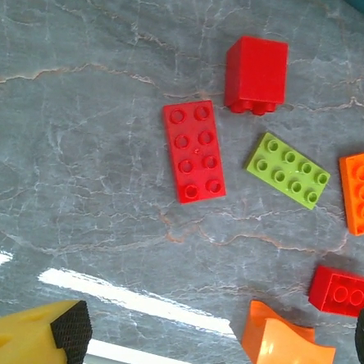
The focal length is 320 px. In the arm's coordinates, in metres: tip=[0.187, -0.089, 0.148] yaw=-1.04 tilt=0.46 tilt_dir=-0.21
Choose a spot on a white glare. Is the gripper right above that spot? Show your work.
White glare: at (124, 296)
Where the gripper would land: (160, 225)
Offset right in the picture ≈ -0.027 m
Offset up in the picture ≈ -0.049 m
Picture right, in the arm's axes = (cos(yaw), sin(yaw)) = (cos(-1.04), sin(-1.04)) = (0.506, -0.862)
Picture up, in the arm's axes = (-sin(yaw), cos(yaw)) = (0.862, 0.506)
Move = offset right · picture right + offset up · picture up = -0.027 · (0.506, -0.862) + (-0.049) · (0.862, 0.506) = (-0.056, -0.002) m
Goal = tip + move = (0.187, -0.089) + (-0.056, -0.002) = (0.131, -0.091) m
Length of the move = √((-0.056)² + (-0.002)²) = 0.056 m
Lined up (within 0.02 m)? 0.056 ≥ 0.02, so no
